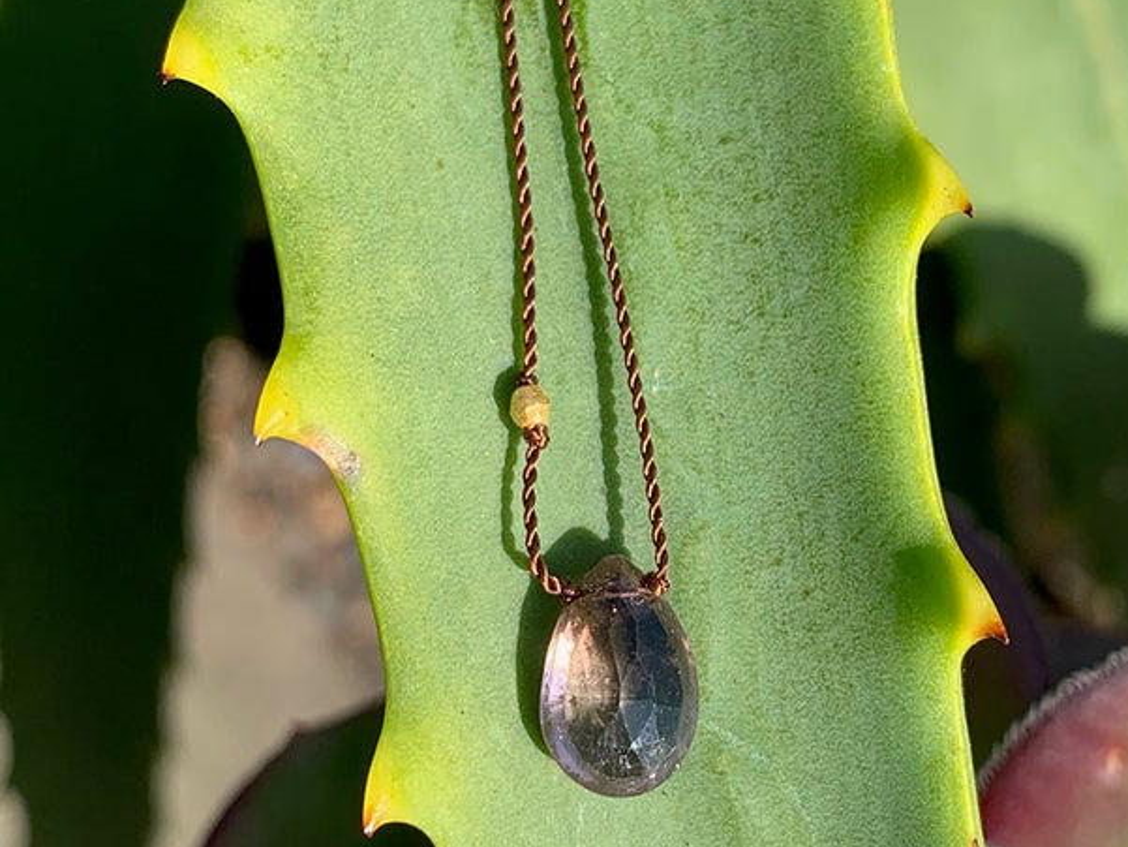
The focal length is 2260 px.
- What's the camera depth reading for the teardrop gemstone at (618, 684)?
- approximately 12.5 cm
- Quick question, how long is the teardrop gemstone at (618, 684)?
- approximately 1.3 cm
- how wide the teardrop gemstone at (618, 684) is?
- approximately 0.8 cm
